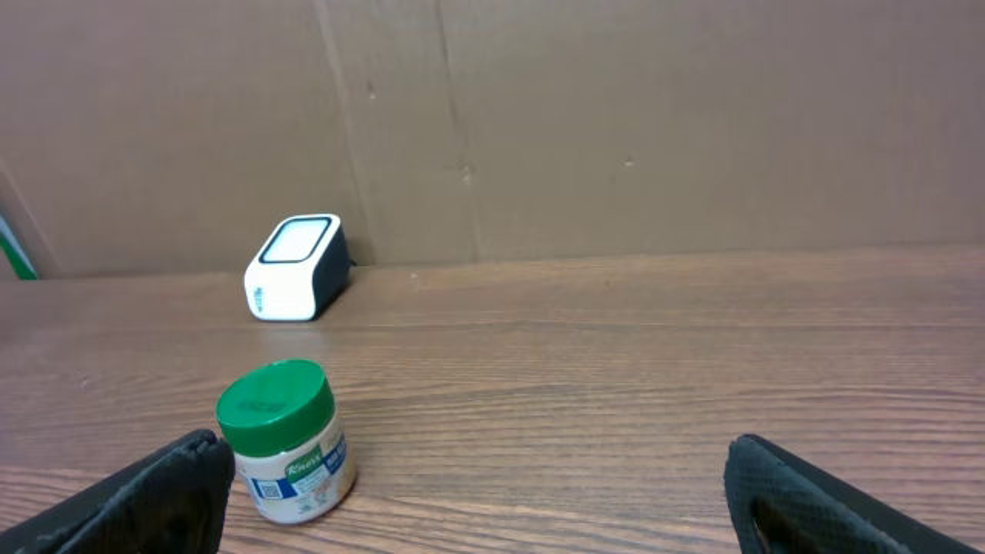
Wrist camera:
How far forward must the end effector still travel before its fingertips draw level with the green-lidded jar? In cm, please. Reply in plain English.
The along-axis distance from the fingertips to the green-lidded jar works out to 15.9 cm.

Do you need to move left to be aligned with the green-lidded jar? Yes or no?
Yes

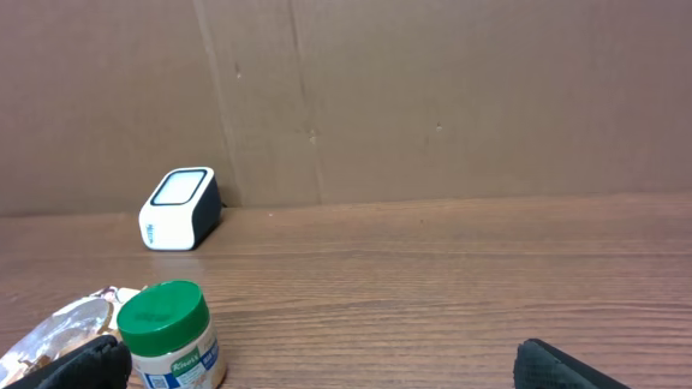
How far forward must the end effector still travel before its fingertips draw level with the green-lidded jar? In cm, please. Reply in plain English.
The along-axis distance from the fingertips to the green-lidded jar works out to 15.9 cm.

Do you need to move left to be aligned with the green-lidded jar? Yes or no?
Yes

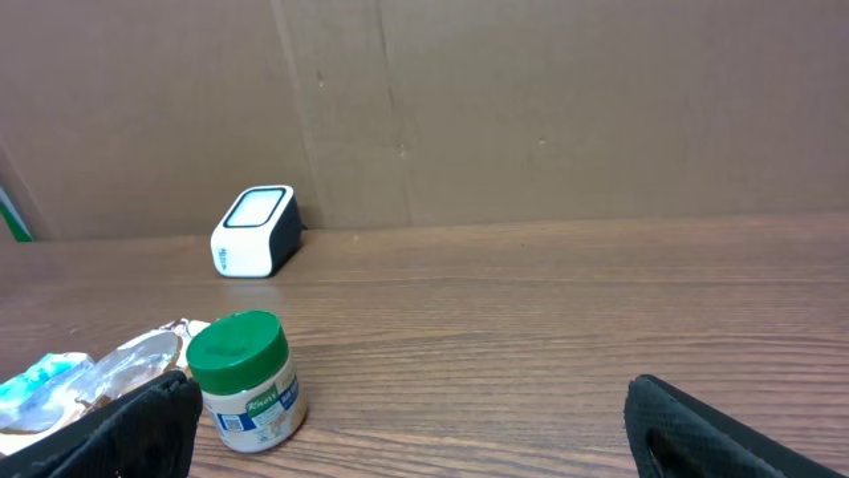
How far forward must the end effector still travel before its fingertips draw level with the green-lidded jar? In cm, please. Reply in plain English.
The along-axis distance from the fingertips to the green-lidded jar works out to 15.8 cm.

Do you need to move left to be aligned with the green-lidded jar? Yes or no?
Yes

